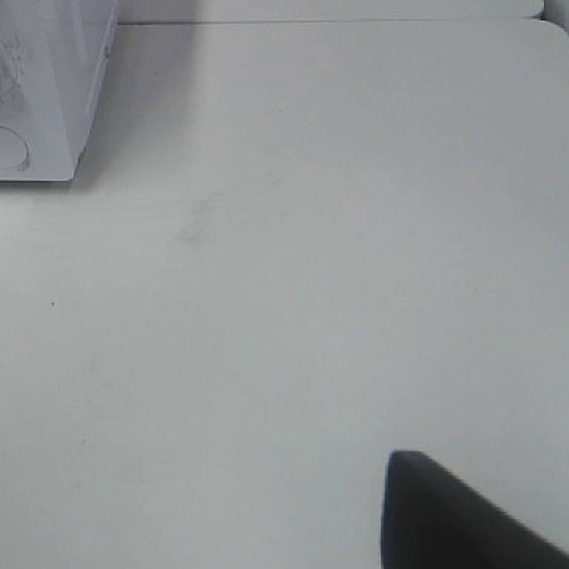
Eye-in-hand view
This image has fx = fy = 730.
Check the distance from my fingertips to the round button at <3, 150>.
[1] 853mm [2] 3396mm [3] 1701mm [4] 427mm
4
